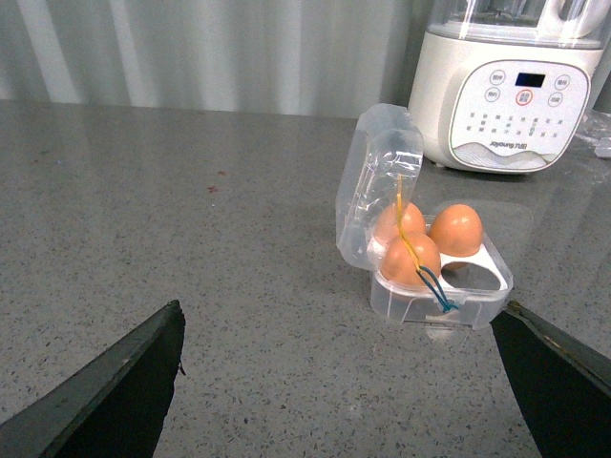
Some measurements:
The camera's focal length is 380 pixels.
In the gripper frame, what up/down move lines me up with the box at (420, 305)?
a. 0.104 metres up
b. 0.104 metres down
b

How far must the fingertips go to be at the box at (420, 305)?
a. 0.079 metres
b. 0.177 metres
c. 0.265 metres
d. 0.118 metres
b

